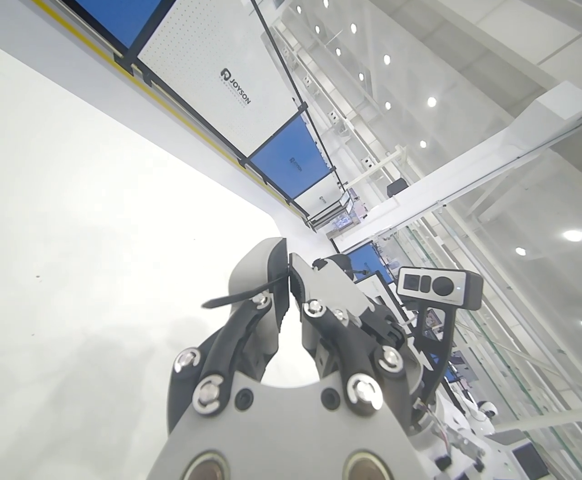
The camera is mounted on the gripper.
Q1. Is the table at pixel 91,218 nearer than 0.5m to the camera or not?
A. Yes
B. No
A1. A.

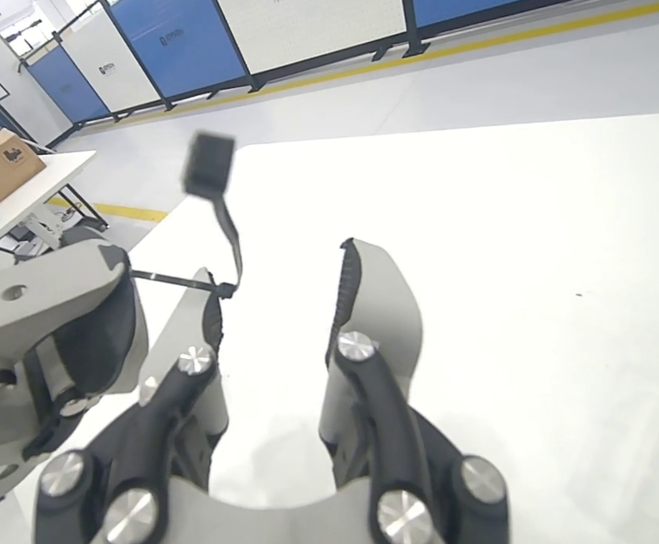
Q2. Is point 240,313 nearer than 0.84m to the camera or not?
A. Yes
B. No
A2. A.

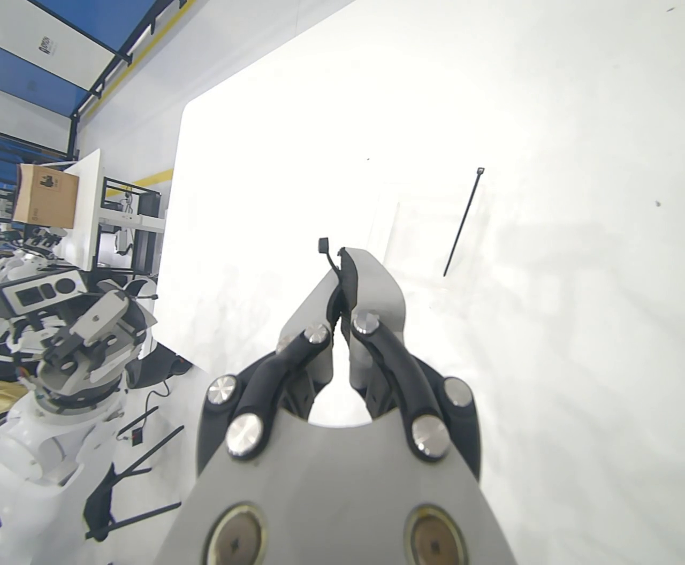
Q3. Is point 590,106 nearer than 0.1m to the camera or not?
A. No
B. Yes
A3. A.

